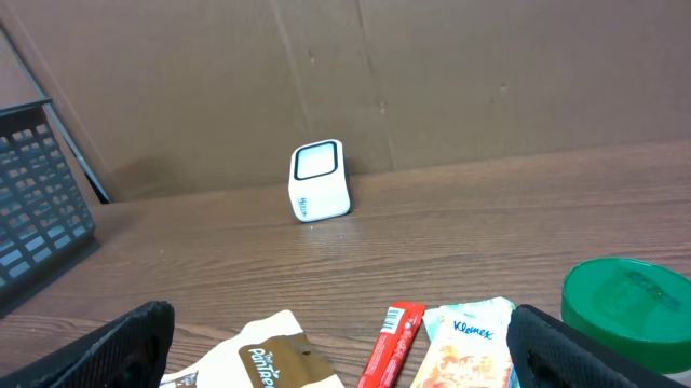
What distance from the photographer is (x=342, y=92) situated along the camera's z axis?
0.61m

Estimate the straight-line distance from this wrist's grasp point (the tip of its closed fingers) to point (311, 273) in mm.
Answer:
342

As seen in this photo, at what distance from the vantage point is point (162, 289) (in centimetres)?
48.5

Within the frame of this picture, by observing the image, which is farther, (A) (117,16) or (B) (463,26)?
(A) (117,16)

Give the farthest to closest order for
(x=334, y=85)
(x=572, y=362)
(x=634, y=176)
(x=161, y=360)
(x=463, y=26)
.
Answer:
(x=334, y=85) → (x=463, y=26) → (x=634, y=176) → (x=161, y=360) → (x=572, y=362)

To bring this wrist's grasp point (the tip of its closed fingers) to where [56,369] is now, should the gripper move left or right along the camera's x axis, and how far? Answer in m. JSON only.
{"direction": "left", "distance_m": 0.049}

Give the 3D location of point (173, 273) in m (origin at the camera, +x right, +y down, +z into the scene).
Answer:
(-0.251, 0.120, 0.518)

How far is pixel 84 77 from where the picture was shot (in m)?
0.80

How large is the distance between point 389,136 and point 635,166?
1.149ft

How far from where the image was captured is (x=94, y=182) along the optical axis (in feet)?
3.21

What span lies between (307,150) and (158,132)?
42.7 cm

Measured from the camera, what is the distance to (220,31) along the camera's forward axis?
63.0 centimetres

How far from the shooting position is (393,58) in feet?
1.83

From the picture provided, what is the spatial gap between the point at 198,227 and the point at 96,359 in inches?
24.29

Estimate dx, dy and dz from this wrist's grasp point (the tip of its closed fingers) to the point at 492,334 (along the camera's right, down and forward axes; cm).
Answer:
(10.0, 5.9, 13.6)

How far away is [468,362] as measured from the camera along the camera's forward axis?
22.1 centimetres

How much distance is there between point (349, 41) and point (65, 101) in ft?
2.49

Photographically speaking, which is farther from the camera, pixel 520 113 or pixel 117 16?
pixel 117 16

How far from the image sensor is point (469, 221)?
0.44m

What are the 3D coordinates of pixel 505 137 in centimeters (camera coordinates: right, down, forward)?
(26.2, -8.9, 56.0)

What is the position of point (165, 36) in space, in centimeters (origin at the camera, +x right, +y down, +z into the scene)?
(-34.2, -30.4, 67.3)

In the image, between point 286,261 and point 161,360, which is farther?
point 286,261

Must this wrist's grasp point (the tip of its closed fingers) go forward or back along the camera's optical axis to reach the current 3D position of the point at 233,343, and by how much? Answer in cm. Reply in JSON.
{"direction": "forward", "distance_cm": 24.4}

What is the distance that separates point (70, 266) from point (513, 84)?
80.2 cm

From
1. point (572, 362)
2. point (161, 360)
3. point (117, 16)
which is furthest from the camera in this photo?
point (117, 16)

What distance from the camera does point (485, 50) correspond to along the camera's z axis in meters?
0.51

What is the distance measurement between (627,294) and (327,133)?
53.0 centimetres
